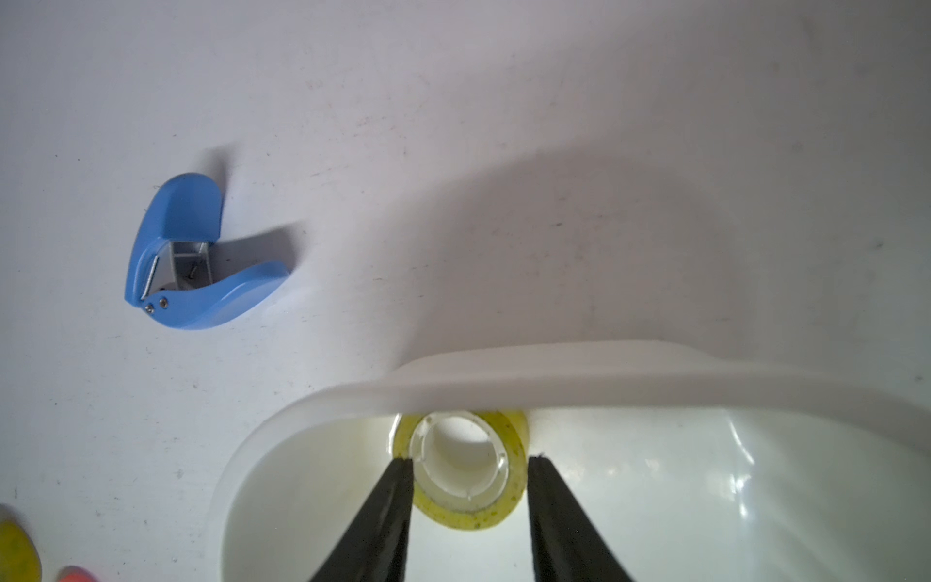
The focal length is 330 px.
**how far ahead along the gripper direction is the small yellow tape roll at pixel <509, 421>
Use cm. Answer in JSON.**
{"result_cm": 1.4}

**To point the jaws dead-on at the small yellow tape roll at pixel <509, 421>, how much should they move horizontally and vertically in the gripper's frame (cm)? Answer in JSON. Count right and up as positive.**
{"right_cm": 1.4, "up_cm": 0.5}

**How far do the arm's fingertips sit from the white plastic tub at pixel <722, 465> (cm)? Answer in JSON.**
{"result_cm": 8.7}

